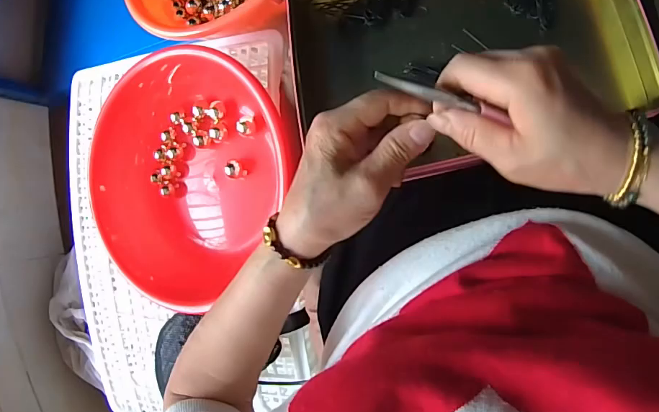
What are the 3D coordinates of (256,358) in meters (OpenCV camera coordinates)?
(-0.058, 0.115, 0.317)

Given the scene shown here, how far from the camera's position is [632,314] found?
213 millimetres

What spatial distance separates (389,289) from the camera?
0.31 meters

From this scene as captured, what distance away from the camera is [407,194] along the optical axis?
0.35 metres

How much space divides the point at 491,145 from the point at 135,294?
682 mm

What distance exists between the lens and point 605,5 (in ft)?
1.07

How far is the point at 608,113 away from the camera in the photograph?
19.3cm

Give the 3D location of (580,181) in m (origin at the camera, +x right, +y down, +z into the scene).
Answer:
(0.124, -0.009, 0.196)

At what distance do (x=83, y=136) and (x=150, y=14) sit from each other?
0.26 m

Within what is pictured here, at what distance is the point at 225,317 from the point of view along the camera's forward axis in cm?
29.5

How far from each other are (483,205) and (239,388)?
0.754ft

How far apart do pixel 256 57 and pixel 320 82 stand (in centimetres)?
25.6

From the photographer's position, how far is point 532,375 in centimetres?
17.5

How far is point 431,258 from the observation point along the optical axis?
0.957 ft

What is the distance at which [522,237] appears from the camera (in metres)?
0.27

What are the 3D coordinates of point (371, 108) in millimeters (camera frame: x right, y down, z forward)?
(25, -59, 263)
